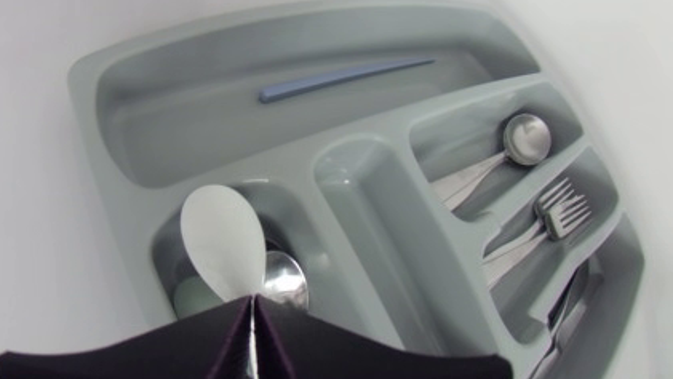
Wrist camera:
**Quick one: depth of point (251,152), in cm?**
About 18.0 cm.

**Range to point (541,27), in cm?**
About 51.0 cm.

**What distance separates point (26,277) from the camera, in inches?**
About 4.2 in.

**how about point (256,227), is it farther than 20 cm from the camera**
No.

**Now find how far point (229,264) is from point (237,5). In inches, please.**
About 8.1 in.

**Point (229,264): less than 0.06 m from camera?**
No.

